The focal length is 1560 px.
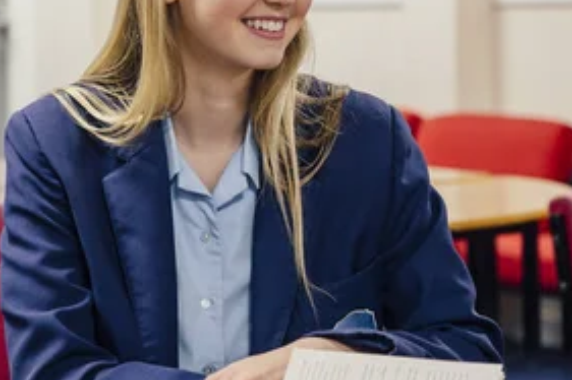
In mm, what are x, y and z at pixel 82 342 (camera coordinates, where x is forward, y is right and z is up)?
(2057, -267, -200)

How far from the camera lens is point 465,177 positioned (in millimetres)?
4940

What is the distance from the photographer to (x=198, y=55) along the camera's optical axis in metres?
2.33

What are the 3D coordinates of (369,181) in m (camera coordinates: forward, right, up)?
(2.25, 0.12, 0.01)

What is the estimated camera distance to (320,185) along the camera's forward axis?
223cm

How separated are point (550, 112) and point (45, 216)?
14.9 feet

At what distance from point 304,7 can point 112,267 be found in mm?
489

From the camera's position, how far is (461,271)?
224 centimetres

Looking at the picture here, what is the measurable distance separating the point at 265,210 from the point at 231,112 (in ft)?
0.60

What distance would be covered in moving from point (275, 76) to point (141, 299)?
40 cm

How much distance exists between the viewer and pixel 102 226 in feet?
7.10

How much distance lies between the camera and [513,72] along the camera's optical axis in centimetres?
654

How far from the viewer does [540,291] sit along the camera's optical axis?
5.00 meters

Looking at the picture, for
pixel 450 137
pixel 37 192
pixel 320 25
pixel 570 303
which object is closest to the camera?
pixel 37 192

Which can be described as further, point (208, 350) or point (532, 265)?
point (532, 265)

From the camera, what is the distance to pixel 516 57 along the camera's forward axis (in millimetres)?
6528

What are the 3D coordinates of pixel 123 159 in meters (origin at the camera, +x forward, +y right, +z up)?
(2.19, -0.23, 0.04)

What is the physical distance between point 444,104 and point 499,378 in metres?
4.94

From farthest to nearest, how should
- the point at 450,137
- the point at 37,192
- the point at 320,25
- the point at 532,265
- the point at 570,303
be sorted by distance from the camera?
the point at 320,25 > the point at 450,137 > the point at 532,265 > the point at 570,303 > the point at 37,192

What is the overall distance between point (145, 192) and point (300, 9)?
372 mm

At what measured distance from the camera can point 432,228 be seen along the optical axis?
227 centimetres

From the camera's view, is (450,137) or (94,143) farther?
(450,137)
